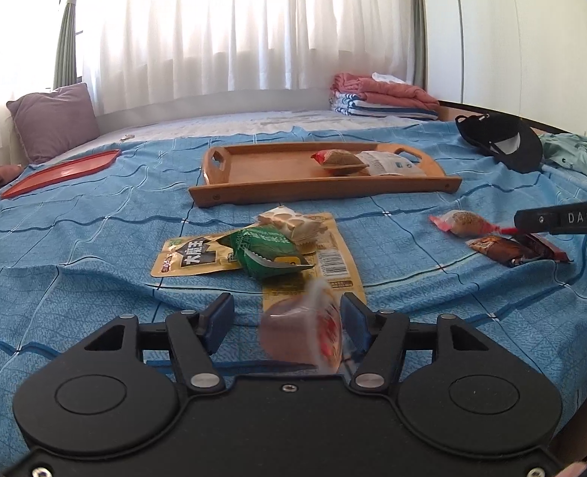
> depth of the spot at (246,119)
Use m. Roughly is fine.
About 1.3m
> How far is the spot at (88,132) located from the spot at (357,40) (m)? Roughly is fine.
About 1.8m
> what is distance of the spot at (332,185) to the camera
Use m. Roughly is fine.
About 0.3m
> Quick one: the spot at (88,132) or the spot at (322,49), which is farther out from the camera?
The spot at (322,49)
> How far from the spot at (246,119) is the spot at (90,234) (m)? Roughly is fine.
About 1.2m
> Please identify which of the spot at (357,40) and the spot at (331,164) is nearest the camera.
The spot at (331,164)
